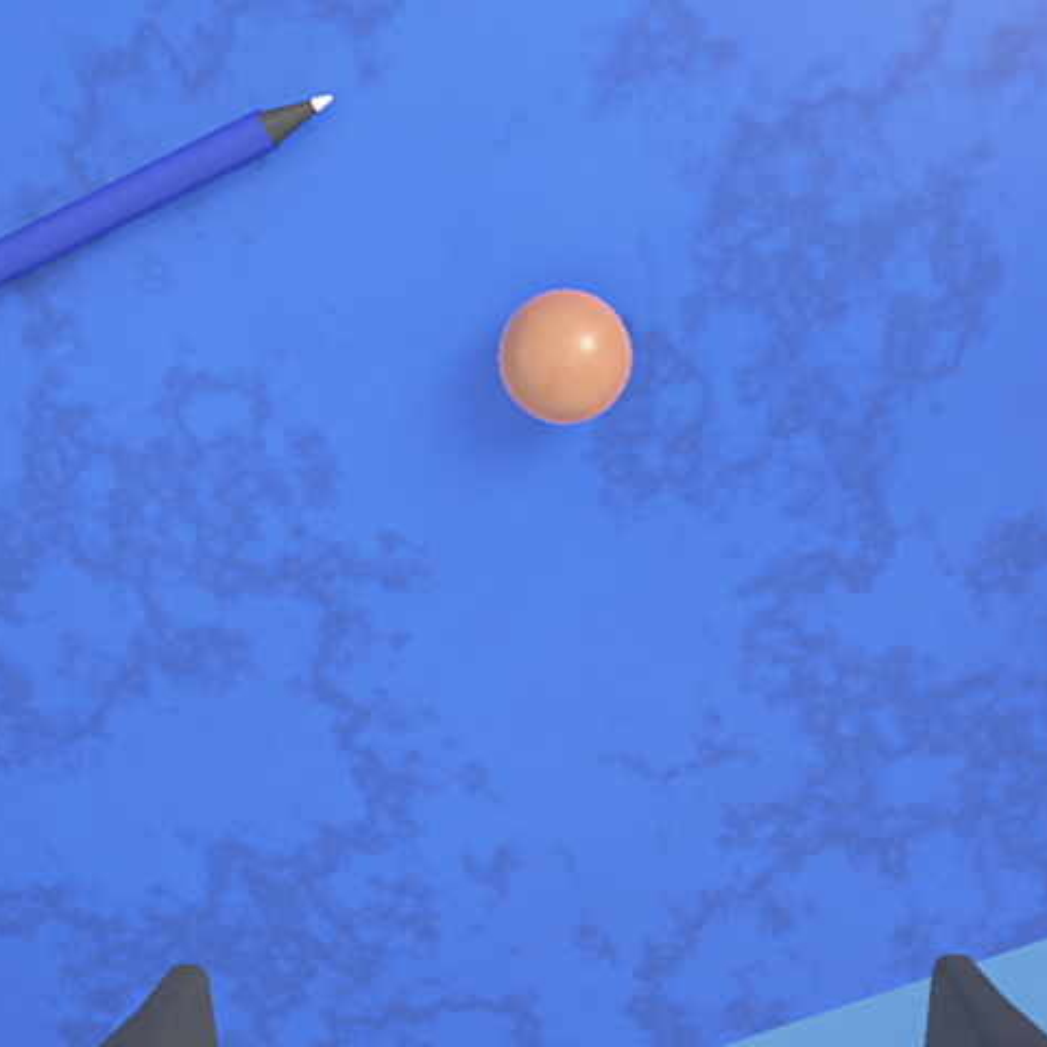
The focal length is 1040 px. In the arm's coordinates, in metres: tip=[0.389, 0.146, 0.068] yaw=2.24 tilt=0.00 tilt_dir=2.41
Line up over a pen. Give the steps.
Pen: at (77, 225)
Spot straight below the gripper: (560, 646)
Error right in the picture ≈ -0.090 m
Error up in the picture ≈ 0.091 m
Picture right, in the arm's axes = (cos(yaw), sin(yaw)) = (cos(2.24), sin(2.24)) = (-0.620, 0.784)
Picture up, in the arm's axes = (-sin(yaw), cos(yaw)) = (-0.784, -0.620)
Move = error right · picture right + error up · picture up = -0.090 · (-0.620, 0.784) + 0.091 · (-0.784, -0.620) = (-0.016, -0.127) m
Target = tip + move = (0.389, 0.146) + (-0.016, -0.127) = (0.373, 0.019) m
Distance to move = √((-0.016)² + (-0.127)²) = 0.128 m
Lined up before the move (within 0.02 m)? 0.128 ≥ 0.02, so no
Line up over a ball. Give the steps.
Ball: at (566, 356)
Spot straight below the gripper: (560, 646)
Error right in the picture ≈ 0.002 m
Error up in the picture ≈ 0.067 m
Picture right, in the arm's axes = (cos(yaw), sin(yaw)) = (cos(2.24), sin(2.24)) = (-0.620, 0.784)
Picture up, in the arm's axes = (-sin(yaw), cos(yaw)) = (-0.784, -0.620)
Move = error right · picture right + error up · picture up = 0.002 · (-0.620, 0.784) + 0.067 · (-0.784, -0.620) = (-0.054, -0.040) m
Target = tip + move = (0.389, 0.146) + (-0.054, -0.040) = (0.335, 0.106) m
Distance to move = √((-0.054)² + (-0.040)²) = 0.067 m
Lined up before the move (within 0.02 m)? 0.067 ≥ 0.02, so no
